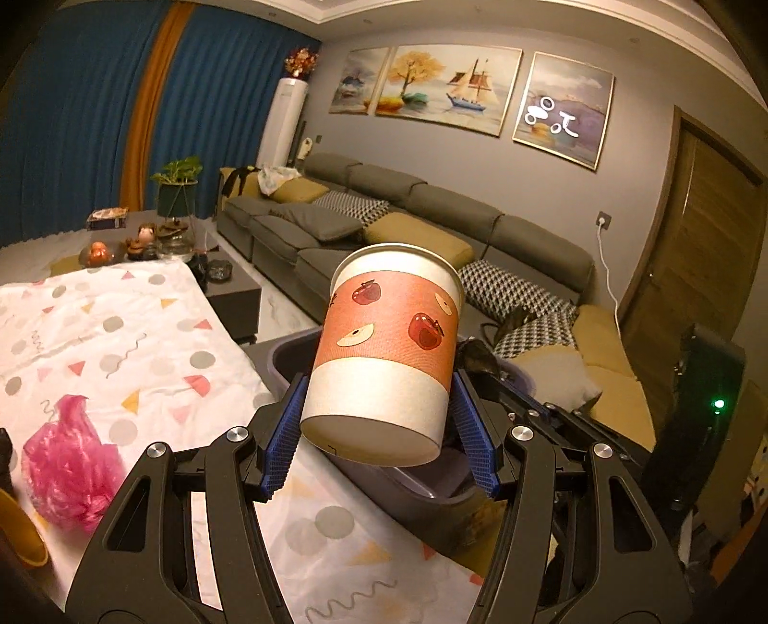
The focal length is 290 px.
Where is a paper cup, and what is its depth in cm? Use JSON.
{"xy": [379, 382], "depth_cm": 9.0}
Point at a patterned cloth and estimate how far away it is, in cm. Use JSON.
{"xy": [364, 209], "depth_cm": 189.5}
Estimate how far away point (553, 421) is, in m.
0.145
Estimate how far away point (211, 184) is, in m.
2.591
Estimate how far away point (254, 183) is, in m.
2.295
